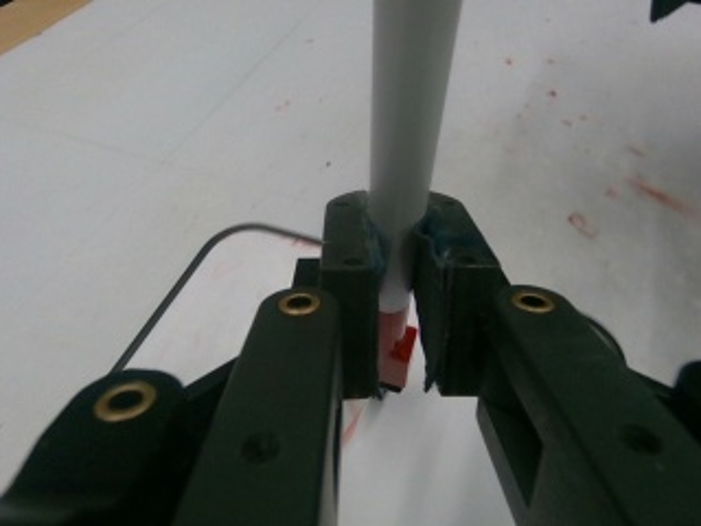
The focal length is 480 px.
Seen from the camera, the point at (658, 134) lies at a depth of 244 mm.
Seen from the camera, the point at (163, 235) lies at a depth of 202 mm.
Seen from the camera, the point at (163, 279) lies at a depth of 188 mm.
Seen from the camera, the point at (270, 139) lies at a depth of 243 mm.
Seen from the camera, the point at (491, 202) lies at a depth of 213 mm.
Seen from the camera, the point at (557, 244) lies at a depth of 197 mm.
